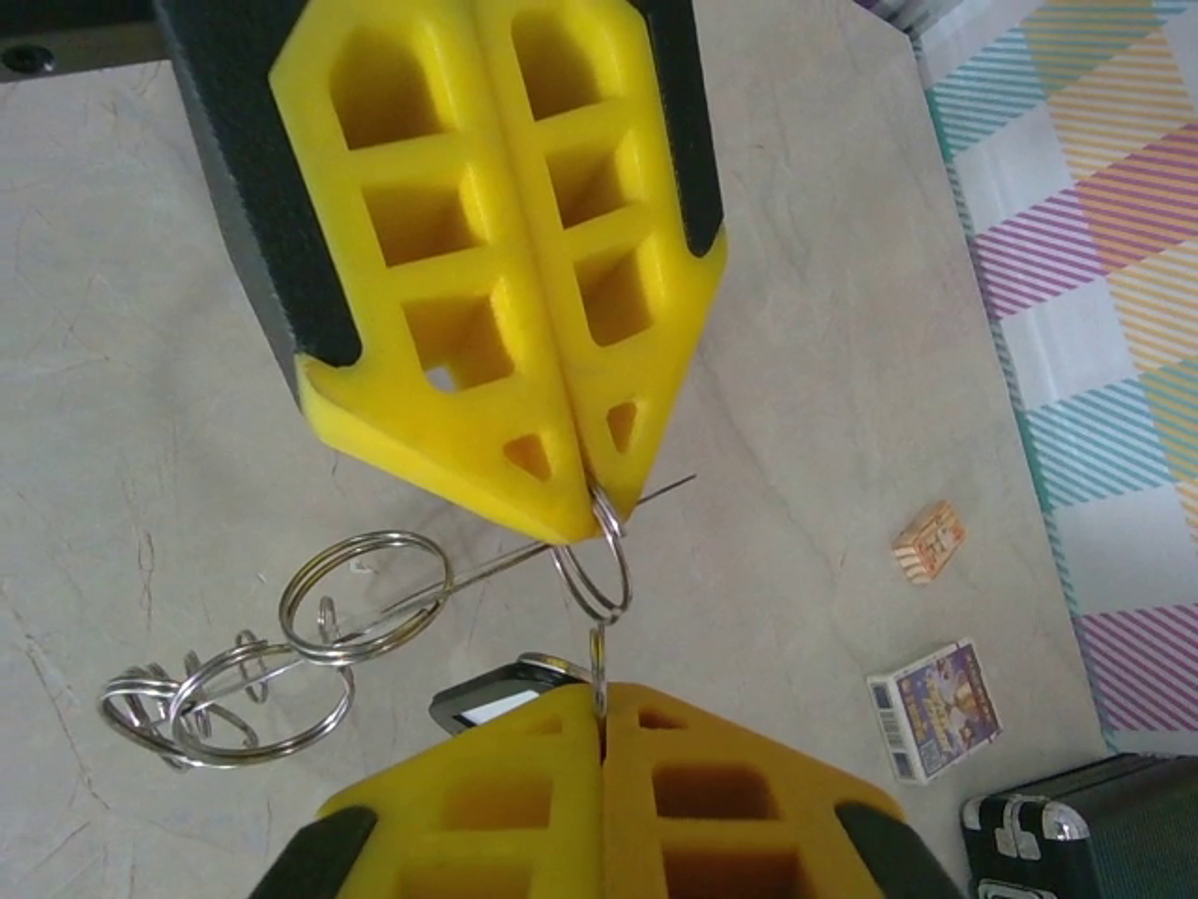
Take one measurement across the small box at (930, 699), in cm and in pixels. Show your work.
Real span ≈ 5.8 cm
Edge pixels: (918, 662), (953, 765)
Span in pixels = √((953 − 918)² + (765 − 662)²) = 109 px
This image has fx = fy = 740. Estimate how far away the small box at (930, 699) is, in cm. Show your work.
Distance from the camera = focal length × real span ÷ span in pixels = 740 × 5.8 ÷ 109 = 39.4 cm
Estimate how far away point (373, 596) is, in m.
0.280
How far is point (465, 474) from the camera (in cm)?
7.8
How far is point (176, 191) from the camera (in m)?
0.283
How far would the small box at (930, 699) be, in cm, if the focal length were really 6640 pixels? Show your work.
Distance from the camera = focal length × real span ÷ span in pixels = 6640 × 5.8 ÷ 109 = 353.3 cm
